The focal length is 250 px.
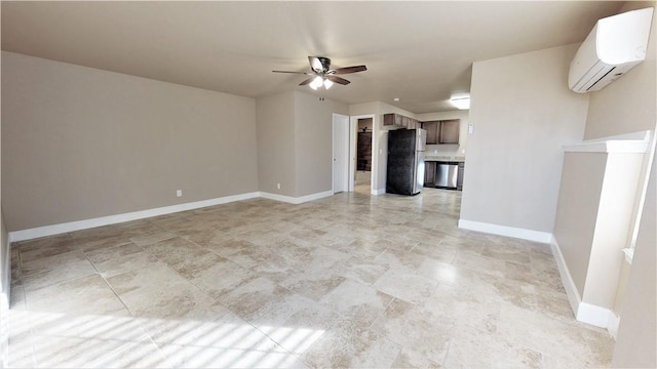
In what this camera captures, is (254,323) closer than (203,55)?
Yes

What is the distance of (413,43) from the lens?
2.78 metres

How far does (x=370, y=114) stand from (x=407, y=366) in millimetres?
5616

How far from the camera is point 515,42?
277 centimetres

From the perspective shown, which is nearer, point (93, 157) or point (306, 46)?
point (306, 46)

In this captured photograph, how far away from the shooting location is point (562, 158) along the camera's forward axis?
9.93ft

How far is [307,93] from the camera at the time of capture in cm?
524

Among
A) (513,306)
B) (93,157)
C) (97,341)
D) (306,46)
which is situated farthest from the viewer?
(93,157)

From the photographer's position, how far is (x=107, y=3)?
2.06m

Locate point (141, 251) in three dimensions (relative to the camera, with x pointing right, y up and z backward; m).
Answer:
(-2.14, -0.77, -2.89)

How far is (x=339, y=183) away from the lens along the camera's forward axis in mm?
6793

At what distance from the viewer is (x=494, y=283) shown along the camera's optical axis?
2264 mm

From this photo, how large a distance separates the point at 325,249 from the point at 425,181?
18.4 feet

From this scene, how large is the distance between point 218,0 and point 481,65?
3202mm

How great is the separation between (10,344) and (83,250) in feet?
5.41

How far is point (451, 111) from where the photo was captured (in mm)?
7312

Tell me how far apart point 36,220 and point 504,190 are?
6.23m

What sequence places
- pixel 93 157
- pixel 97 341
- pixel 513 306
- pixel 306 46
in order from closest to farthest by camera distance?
pixel 97 341, pixel 513 306, pixel 306 46, pixel 93 157

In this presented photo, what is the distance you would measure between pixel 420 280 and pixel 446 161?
5.66 meters

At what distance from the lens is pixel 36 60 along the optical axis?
3197 mm

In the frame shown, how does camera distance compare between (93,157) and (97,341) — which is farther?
(93,157)

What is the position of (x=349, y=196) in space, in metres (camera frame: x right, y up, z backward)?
(0.52, -0.29, -6.22)

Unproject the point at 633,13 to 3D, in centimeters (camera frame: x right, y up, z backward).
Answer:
(216, 121, -180)
